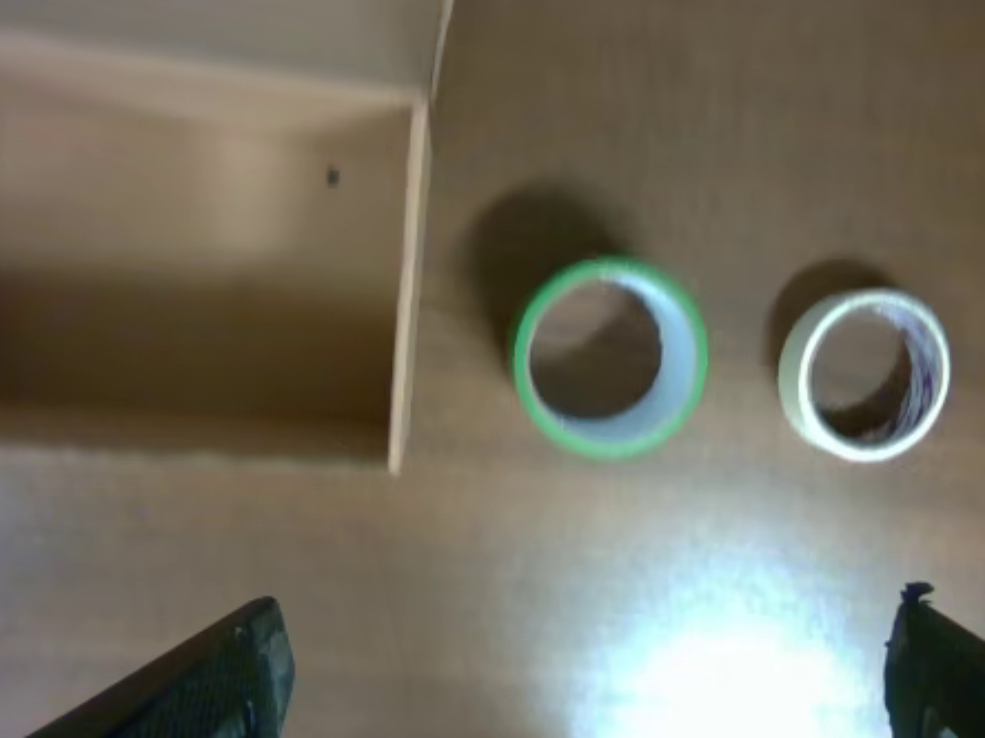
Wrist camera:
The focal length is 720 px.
1. Suppose I flip the picture like a mirror. Where does the green tape roll @ (613, 437) land relative to the white roll @ (886, 442): right or left?
right
2. Starting from the middle of the photo, should the arm slide right or left to touch the box @ (160, 129)?
left
3. For the longest reach from an image edge to the box @ (160, 129), should the arm enter from the right or left edge?
right
4. To hide the white roll @ (886, 442), which half of the photo should you cover, the left or right?
right
